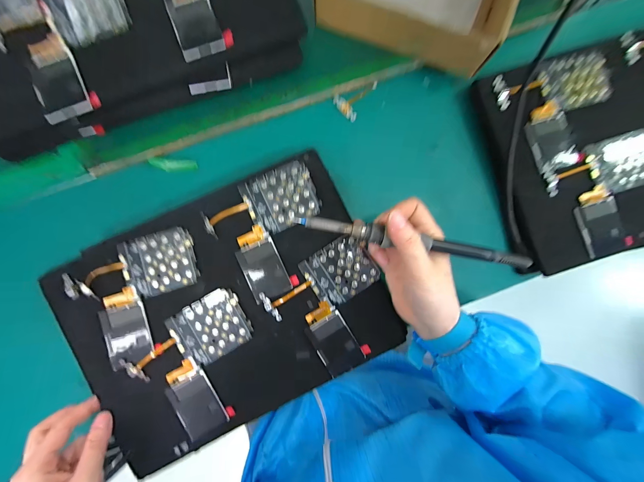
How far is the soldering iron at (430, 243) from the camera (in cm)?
24.9
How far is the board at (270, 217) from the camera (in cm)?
30.5
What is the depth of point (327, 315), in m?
0.300
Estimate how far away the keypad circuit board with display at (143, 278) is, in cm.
29.5
